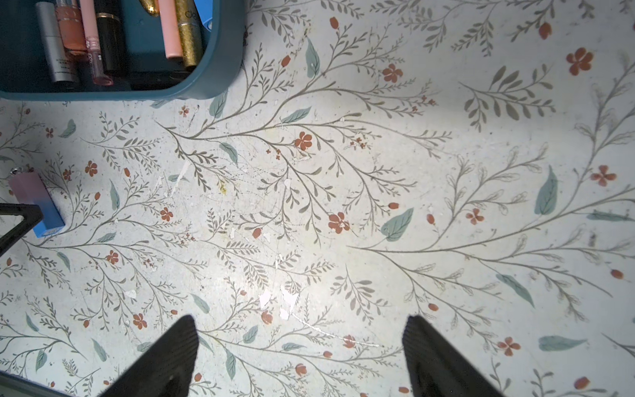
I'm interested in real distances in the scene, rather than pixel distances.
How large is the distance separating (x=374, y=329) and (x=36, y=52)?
398mm

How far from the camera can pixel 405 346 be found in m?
0.10

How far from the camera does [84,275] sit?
0.965 ft

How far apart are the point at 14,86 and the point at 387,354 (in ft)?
1.32

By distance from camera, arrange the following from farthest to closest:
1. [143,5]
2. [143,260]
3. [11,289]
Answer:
[11,289], [143,260], [143,5]

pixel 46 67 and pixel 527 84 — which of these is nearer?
pixel 527 84

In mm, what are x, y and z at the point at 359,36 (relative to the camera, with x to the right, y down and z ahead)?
(35, -127, 214)

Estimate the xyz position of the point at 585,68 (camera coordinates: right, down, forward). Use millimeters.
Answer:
(193, -88, 193)

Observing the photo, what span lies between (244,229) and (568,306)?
0.27m

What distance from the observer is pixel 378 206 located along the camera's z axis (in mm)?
230

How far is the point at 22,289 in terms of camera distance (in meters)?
0.31

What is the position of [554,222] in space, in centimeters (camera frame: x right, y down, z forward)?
(18.1, 1.6, 21.0)

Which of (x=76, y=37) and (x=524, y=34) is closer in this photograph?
(x=524, y=34)

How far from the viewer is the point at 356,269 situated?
0.788 ft

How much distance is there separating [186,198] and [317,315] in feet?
0.56

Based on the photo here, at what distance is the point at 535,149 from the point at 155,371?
0.26 meters

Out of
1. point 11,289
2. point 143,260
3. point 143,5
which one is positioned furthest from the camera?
point 11,289

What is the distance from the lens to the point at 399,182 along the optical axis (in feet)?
0.74

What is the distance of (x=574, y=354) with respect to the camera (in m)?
0.22

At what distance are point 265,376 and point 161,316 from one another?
12.8 cm

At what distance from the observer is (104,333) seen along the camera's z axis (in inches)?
11.79

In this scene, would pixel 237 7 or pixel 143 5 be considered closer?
pixel 237 7

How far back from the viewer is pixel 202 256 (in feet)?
0.87
